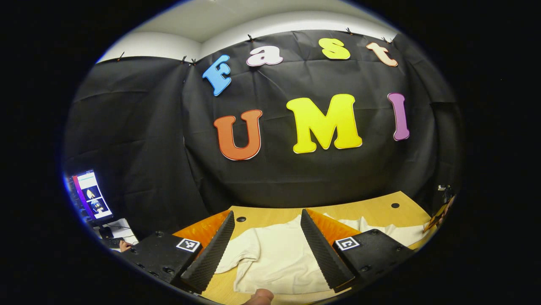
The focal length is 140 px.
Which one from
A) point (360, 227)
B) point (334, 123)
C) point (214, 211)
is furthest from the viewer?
point (214, 211)

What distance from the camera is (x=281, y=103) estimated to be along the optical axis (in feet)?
2.069

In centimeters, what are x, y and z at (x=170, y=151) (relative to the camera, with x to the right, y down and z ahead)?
(-67.4, -2.6, 73.5)

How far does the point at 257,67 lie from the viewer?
65.2cm

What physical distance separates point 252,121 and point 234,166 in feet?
1.025

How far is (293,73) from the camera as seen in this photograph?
0.594 metres

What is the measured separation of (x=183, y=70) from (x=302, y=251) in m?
1.499

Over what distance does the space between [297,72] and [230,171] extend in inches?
29.43

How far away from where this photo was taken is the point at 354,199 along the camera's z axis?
24.21 inches

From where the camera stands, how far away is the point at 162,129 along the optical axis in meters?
0.683

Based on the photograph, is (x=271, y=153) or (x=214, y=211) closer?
(x=271, y=153)

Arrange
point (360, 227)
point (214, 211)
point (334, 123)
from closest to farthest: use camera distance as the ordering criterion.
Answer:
point (360, 227), point (334, 123), point (214, 211)

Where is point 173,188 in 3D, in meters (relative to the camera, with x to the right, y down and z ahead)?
(-0.666, 0.262, 0.736)

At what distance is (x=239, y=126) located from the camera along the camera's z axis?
73.2 centimetres

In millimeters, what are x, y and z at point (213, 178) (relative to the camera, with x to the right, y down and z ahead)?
(-370, 171, 824)

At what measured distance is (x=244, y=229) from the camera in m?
0.570

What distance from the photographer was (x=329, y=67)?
0.535m

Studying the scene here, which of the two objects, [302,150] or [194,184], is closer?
[302,150]

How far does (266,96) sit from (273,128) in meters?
0.203

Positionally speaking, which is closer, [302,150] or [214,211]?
[302,150]

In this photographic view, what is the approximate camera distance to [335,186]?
61.8 centimetres

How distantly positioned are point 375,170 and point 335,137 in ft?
0.984

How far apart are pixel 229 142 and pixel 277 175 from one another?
0.343 m
